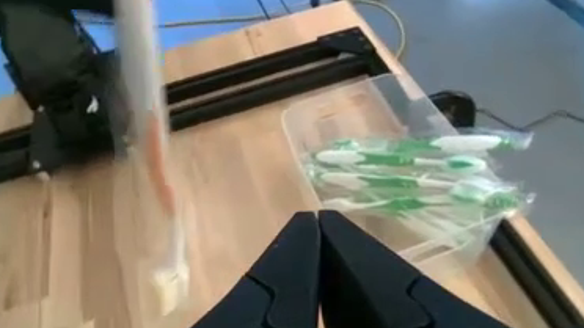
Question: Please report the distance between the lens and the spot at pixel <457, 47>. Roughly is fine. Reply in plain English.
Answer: The spot at pixel <457, 47> sits 82 inches from the camera.

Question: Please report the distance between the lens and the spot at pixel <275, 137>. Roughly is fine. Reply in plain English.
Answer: The spot at pixel <275, 137> sits 24 inches from the camera.

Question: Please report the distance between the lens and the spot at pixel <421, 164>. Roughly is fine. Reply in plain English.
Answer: The spot at pixel <421, 164> sits 18 inches from the camera.

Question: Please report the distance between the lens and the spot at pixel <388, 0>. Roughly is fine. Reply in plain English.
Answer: The spot at pixel <388, 0> sits 94 inches from the camera.

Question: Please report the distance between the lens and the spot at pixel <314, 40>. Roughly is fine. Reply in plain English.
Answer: The spot at pixel <314, 40> sits 28 inches from the camera.

